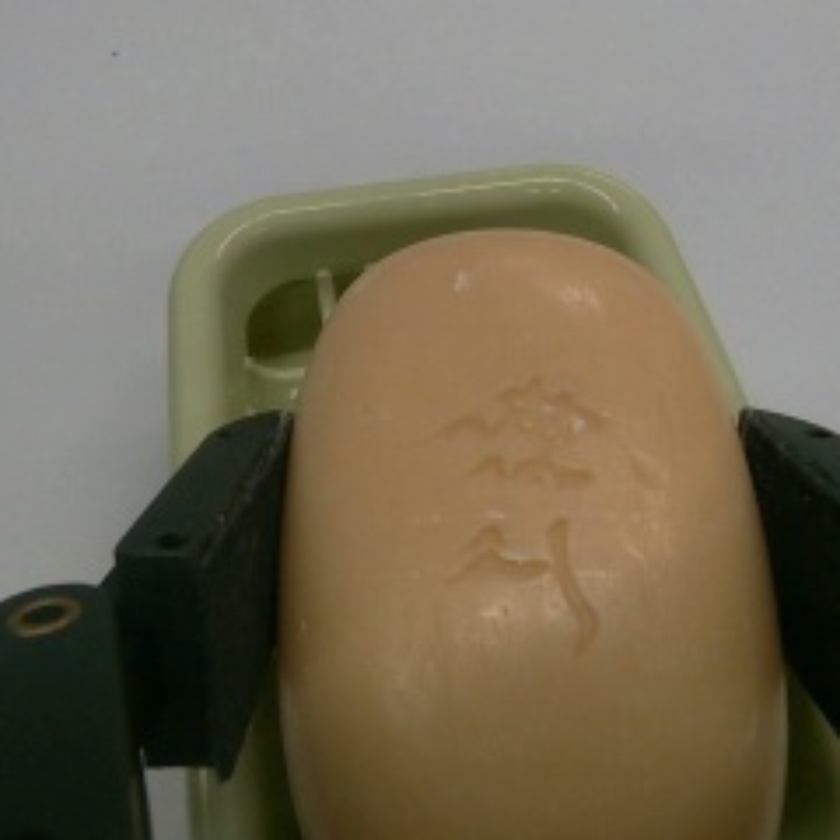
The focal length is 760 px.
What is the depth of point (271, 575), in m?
0.081
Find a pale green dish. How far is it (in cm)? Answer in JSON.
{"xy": [278, 257], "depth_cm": 12.9}
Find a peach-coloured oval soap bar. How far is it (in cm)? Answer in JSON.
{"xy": [533, 673], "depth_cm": 6.5}
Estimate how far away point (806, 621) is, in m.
0.078
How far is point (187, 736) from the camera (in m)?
0.069
